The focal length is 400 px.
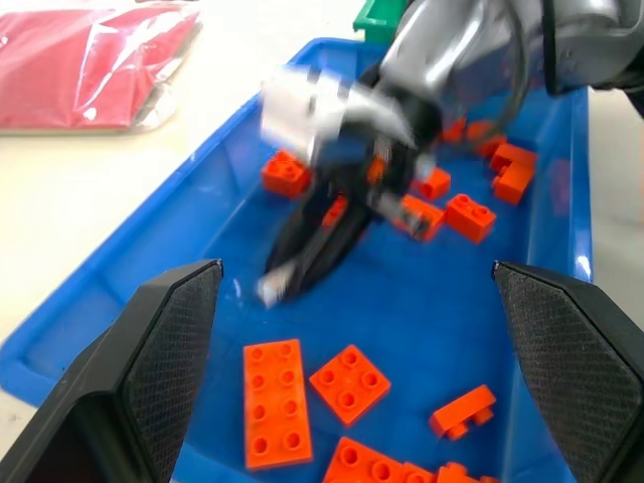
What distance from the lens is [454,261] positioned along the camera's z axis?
258mm

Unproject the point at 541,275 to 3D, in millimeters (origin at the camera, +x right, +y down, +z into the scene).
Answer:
(48, 6, 85)

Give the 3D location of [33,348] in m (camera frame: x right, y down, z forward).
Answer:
(-0.126, 0.045, 0.172)

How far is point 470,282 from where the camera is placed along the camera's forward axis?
247mm

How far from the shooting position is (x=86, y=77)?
0.419 m

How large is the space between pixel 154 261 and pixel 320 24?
1.525 ft

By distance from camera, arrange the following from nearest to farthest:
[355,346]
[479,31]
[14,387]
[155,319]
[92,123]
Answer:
[155,319] < [14,387] < [479,31] < [355,346] < [92,123]

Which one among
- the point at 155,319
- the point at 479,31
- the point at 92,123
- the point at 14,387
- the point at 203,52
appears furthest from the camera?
the point at 203,52

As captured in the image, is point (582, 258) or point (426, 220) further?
point (426, 220)

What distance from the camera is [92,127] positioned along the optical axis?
15.03 inches

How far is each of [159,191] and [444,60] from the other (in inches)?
6.58

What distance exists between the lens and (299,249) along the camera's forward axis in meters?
0.238

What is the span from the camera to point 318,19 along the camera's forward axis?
0.561 meters

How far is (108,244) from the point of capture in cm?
20.0

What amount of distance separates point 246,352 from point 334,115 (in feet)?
0.428

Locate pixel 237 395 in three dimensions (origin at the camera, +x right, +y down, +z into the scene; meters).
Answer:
(-0.044, 0.079, 0.207)

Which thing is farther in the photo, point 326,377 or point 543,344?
point 326,377

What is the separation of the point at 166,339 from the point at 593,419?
72 millimetres

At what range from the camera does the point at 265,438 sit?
181 mm

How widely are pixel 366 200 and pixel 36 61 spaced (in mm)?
449

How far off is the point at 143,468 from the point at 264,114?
13.5 cm

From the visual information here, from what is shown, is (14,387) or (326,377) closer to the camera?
(14,387)

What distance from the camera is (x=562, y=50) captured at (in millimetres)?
193
